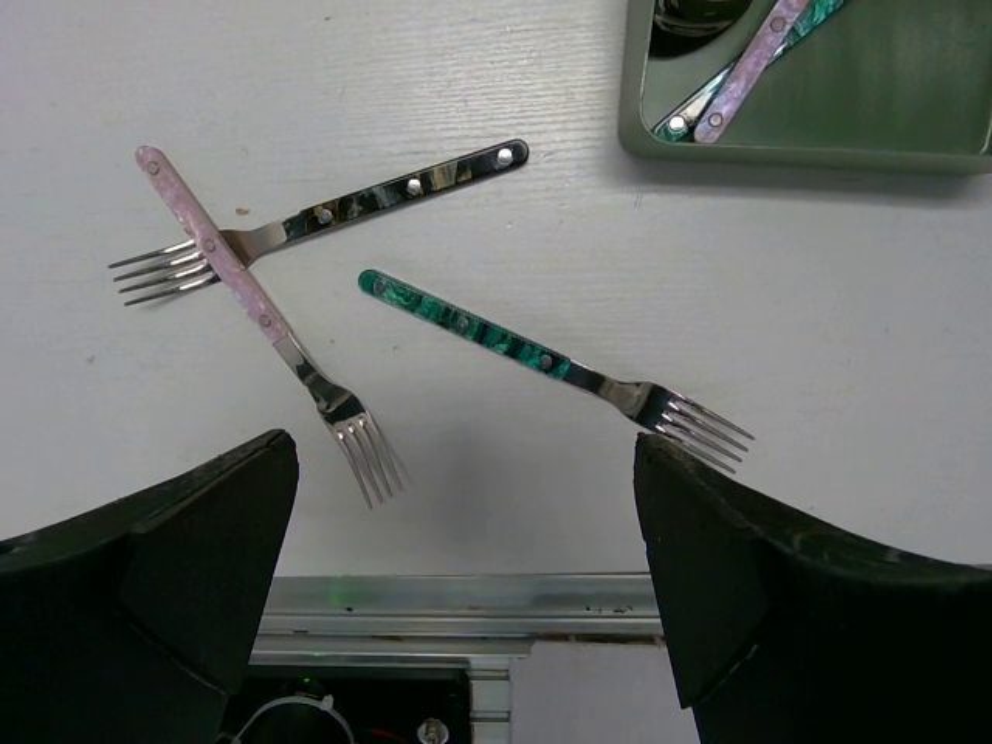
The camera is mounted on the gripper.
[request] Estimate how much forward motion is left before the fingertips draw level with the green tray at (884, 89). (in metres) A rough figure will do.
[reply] 0.20 m
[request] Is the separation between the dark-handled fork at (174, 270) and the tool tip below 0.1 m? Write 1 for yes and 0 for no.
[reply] 0
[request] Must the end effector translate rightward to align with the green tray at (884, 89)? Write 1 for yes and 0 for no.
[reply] 1
